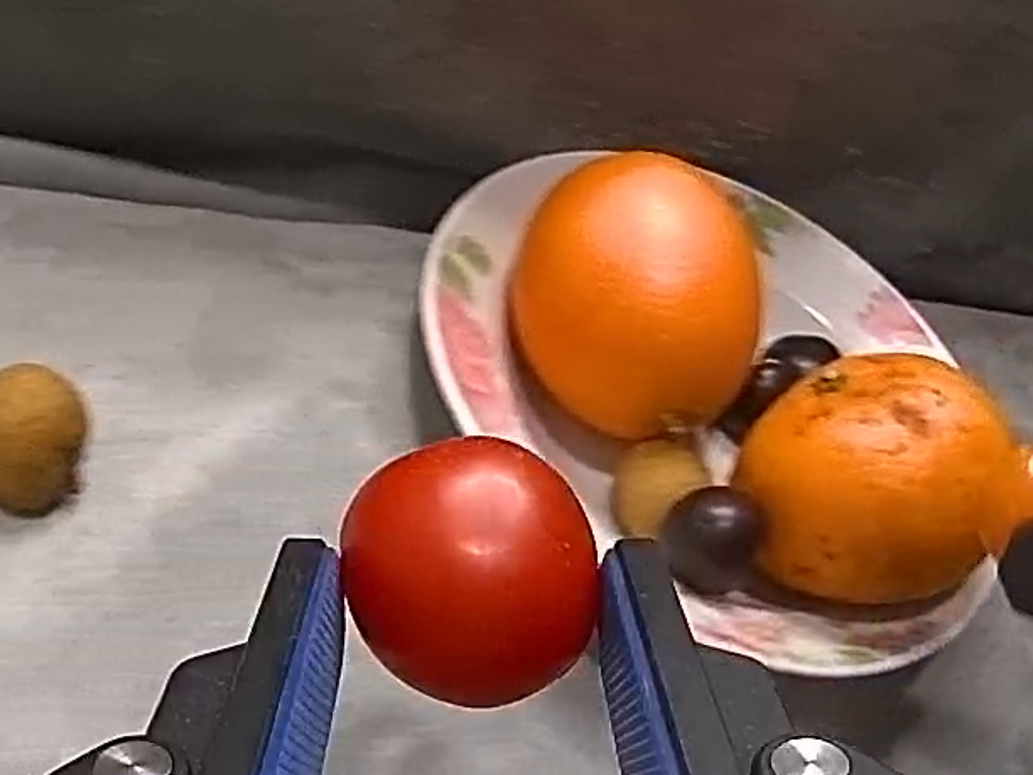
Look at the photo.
> What's the red cherry tomato at pixel (468, 547)'s width? Reply in plain English.
About 2.9 cm, judging by the image.
> What's the camera's distance to the flowered plate at pixel (814, 287)? Reply in plain English.
The camera is 33.3 cm from the flowered plate at pixel (814, 287).
> Where along the depth axis is the red cherry tomato at pixel (468, 547), counting from the camera? Reply in plain English.
The depth is 11.3 cm.
> Give me the depth of the brown round fruit at pixel (27, 426). Reply in plain English.
19.9 cm from the camera.
